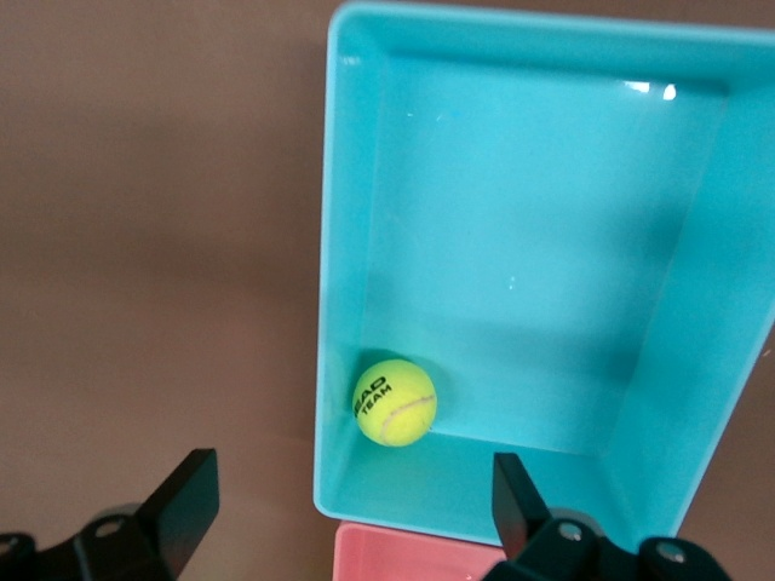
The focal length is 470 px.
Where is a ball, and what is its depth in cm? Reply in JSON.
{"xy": [392, 402], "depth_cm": 34.6}
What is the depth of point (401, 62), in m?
0.305
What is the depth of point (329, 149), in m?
0.237
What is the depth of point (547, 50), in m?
0.251
